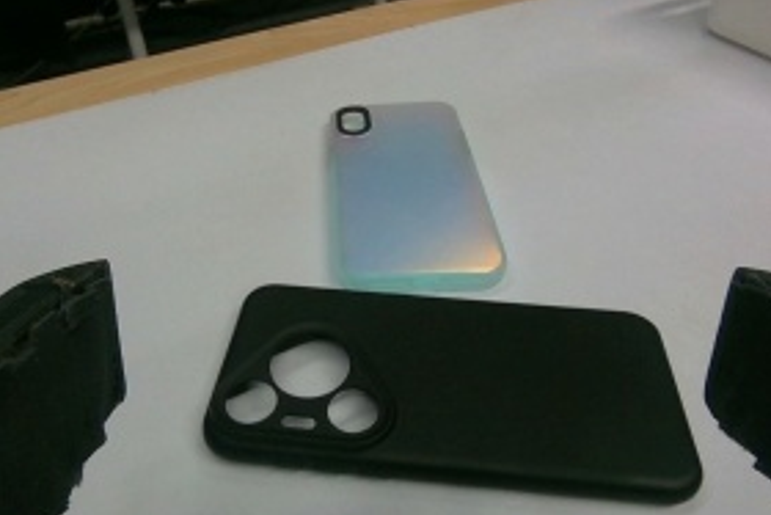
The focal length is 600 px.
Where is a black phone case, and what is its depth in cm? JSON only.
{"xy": [521, 395], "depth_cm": 20.8}
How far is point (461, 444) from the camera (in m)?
0.195
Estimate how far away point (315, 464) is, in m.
0.198
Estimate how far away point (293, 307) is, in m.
0.240
